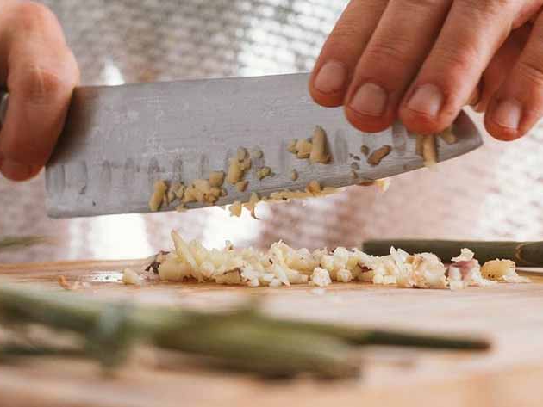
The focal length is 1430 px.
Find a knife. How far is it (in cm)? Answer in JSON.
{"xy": [207, 142], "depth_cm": 56.3}
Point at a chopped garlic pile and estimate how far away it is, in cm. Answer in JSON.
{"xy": [321, 268], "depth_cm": 53.8}
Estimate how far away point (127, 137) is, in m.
0.584
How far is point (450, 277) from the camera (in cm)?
52.2
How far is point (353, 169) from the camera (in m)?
0.535
